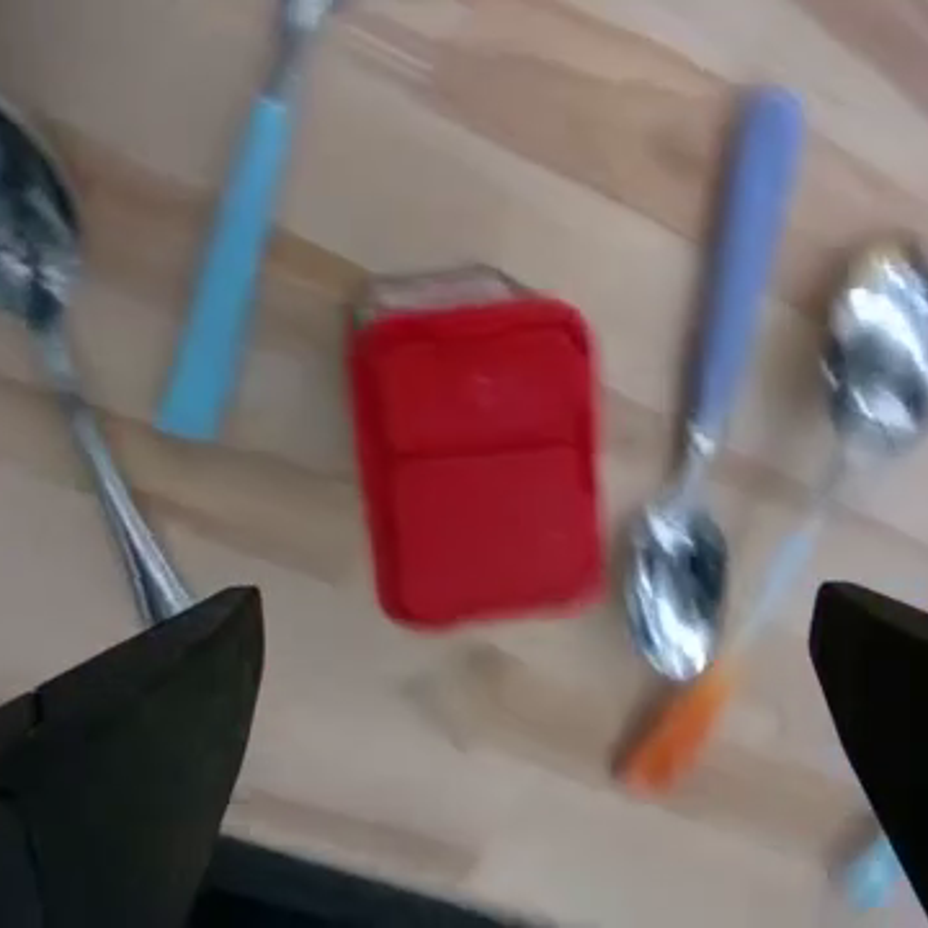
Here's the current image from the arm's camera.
Is the separation between the small red tin at [478, 462] and the tool tip below 28 mm?
[A] Yes
[B] No
Answer: B
